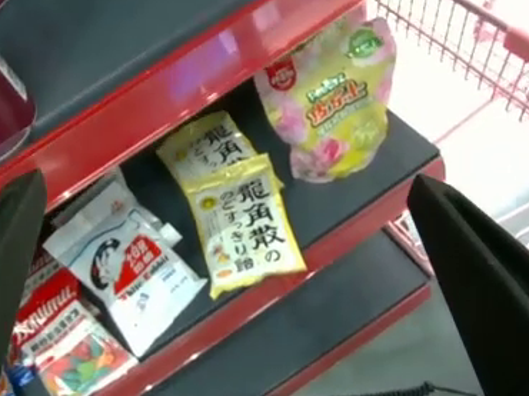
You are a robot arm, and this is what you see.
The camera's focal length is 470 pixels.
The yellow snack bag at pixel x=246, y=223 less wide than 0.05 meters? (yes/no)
No.
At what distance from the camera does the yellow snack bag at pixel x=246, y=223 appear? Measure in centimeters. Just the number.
65.1
